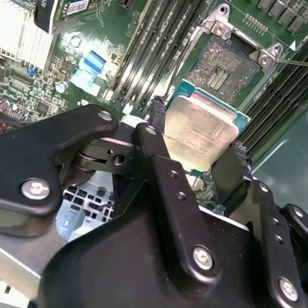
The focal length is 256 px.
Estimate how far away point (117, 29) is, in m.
0.208
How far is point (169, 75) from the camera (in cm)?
22.6
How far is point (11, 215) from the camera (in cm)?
5.6
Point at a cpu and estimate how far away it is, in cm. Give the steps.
Position in the image: (200, 134)
Opposite edges: (166, 111), (226, 149)
Size in pixels = √((226 - 166)² + (149 - 111)²) = 71 px
Physical size ≈ 4.2 cm
Distance = focal length × physical size / size in pixels = 256 × 4.2 / 71 = 15.1 cm
